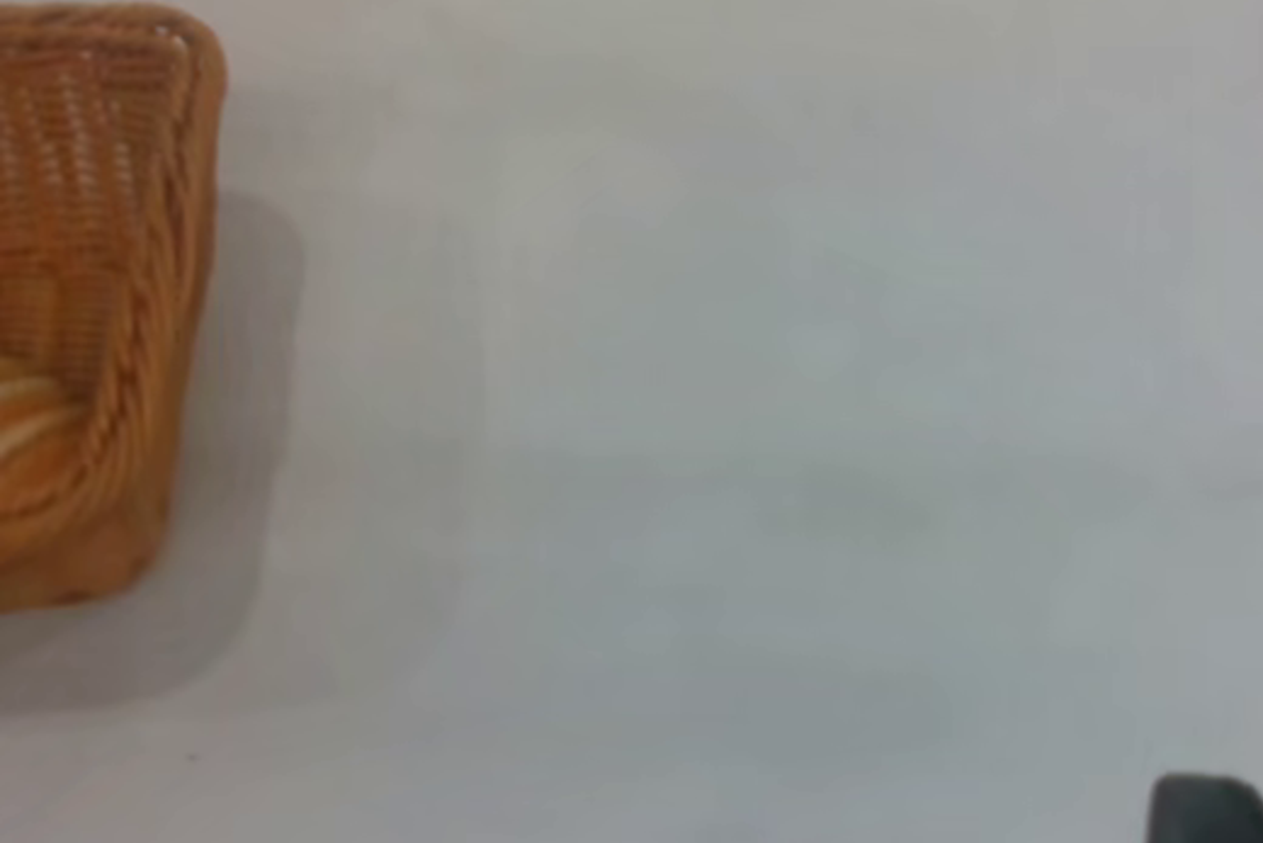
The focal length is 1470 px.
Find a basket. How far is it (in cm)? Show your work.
Pixel: (110, 88)
Edges: (112, 6), (112, 589)
Size in the image = 589 - 6 = 583 px
Real size ~ 18.7 cm
Distance from the camera = focal length * real size / size in the image = 1470 * 18.7 / 583 = 47.2 cm
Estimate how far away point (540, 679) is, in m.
0.457
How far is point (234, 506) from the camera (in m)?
0.483
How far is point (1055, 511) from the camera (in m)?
0.499
